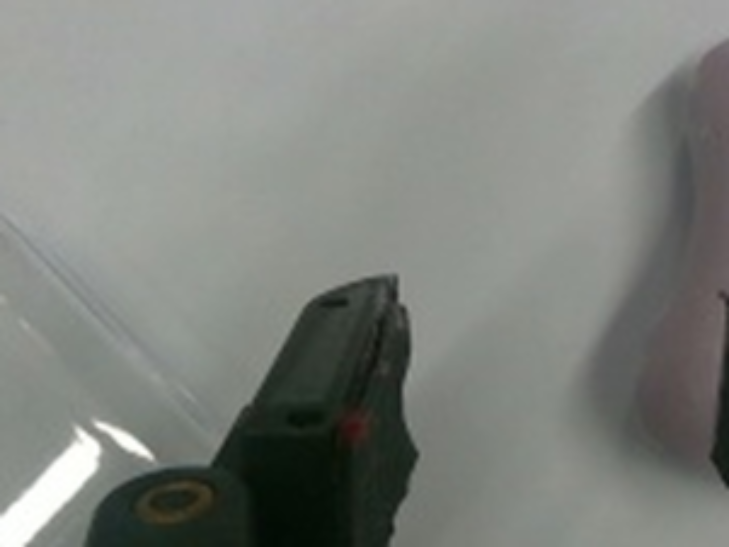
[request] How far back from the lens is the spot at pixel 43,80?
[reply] about 0.222m
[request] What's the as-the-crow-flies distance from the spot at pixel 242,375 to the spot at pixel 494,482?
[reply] about 0.058m
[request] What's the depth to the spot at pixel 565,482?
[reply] about 0.178m
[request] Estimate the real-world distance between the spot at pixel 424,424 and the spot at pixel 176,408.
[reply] about 0.052m
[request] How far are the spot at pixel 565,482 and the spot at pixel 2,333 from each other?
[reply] about 0.124m
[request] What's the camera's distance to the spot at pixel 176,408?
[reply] about 0.193m
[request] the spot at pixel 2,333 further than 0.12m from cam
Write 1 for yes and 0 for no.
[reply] 1
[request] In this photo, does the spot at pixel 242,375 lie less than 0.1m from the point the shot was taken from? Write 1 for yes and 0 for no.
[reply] 0
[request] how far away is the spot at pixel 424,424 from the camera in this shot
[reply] about 0.186m
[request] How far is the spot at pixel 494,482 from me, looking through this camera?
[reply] about 0.180m
